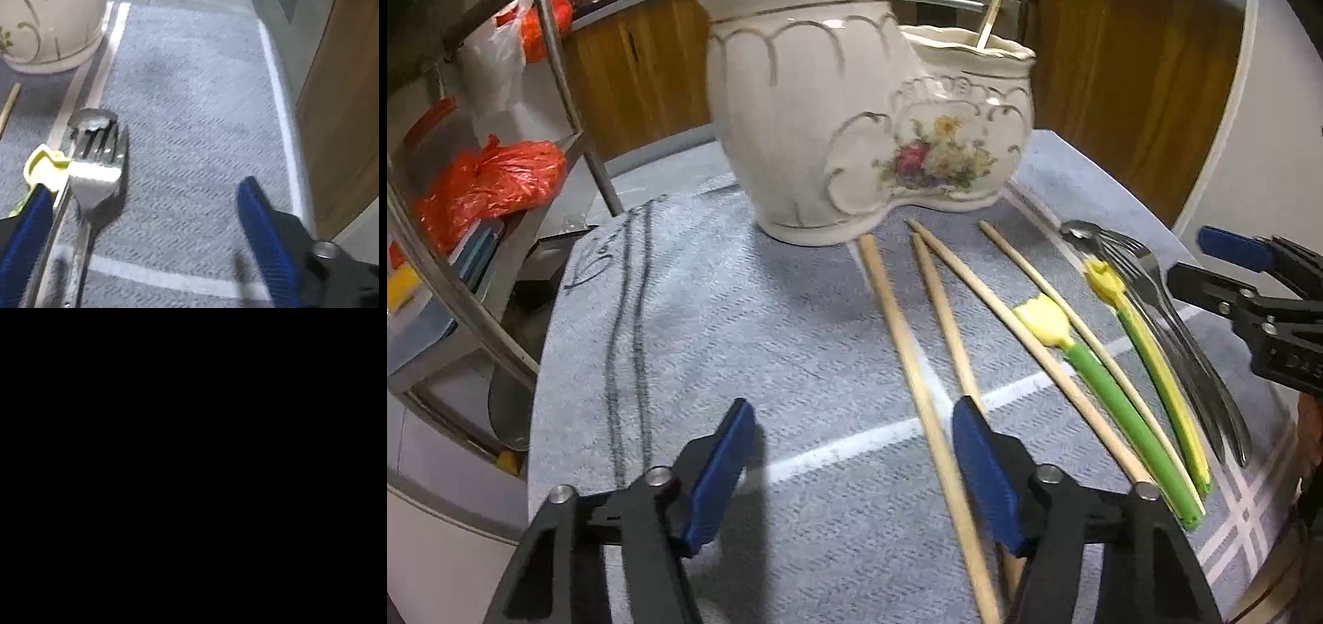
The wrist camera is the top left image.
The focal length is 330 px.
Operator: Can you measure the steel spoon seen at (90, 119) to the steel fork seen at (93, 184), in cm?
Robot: Approximately 4.9 cm.
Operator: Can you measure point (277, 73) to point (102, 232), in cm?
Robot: Approximately 15.7 cm.
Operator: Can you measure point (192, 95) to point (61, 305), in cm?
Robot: Approximately 13.9 cm.
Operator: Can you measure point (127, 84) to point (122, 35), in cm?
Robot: Approximately 5.6 cm.
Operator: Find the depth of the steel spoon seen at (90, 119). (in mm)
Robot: 173 mm from the camera.
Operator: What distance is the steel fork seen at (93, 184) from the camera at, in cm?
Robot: 13.9 cm, roughly.
